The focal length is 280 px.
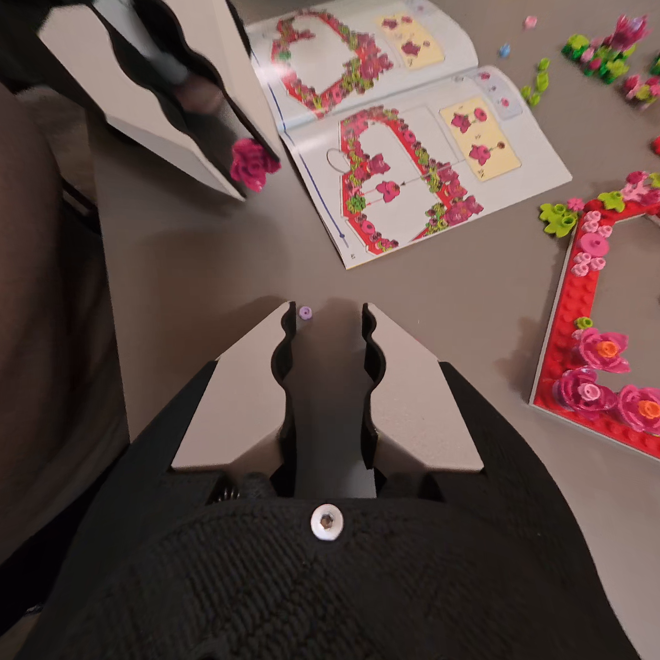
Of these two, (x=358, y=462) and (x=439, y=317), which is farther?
(x=439, y=317)

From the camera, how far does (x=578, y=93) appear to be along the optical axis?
21.3cm

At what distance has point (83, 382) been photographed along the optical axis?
19.3 cm

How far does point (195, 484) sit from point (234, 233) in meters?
0.161

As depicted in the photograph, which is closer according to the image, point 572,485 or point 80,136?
point 572,485

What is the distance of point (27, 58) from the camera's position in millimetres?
119

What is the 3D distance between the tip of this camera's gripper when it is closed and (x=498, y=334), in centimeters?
9.9

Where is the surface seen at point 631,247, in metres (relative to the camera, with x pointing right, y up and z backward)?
(0.189, 0.052, -0.174)

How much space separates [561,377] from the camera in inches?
5.22

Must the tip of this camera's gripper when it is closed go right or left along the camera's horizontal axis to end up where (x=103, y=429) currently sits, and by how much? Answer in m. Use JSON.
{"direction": "left", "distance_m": 0.179}

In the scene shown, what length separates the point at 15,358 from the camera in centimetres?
13.4

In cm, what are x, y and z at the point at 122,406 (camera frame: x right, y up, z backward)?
(-17.4, -6.5, -23.3)

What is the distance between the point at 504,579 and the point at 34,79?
0.391m

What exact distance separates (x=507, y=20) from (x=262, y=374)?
0.364 m

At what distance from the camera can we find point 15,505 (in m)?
0.162

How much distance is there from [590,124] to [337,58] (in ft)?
0.637

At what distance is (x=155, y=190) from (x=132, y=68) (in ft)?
0.264

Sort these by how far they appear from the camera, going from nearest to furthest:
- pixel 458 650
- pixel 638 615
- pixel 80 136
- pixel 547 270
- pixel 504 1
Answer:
pixel 458 650, pixel 638 615, pixel 547 270, pixel 504 1, pixel 80 136

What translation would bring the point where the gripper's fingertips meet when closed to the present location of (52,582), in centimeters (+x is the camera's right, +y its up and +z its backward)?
(-23.3, -22.6, -8.0)

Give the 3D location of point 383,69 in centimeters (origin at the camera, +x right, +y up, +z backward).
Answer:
(4.1, 19.8, -21.1)

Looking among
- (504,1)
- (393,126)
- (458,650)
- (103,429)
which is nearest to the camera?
(458,650)

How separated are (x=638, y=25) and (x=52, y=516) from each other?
56.6 centimetres

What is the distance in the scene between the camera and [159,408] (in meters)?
0.152

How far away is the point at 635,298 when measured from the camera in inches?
6.45

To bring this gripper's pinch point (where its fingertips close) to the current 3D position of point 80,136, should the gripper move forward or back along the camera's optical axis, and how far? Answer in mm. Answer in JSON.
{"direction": "forward", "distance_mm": 1101}

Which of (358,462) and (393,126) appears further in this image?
(393,126)

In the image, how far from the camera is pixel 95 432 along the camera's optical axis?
8.35 inches
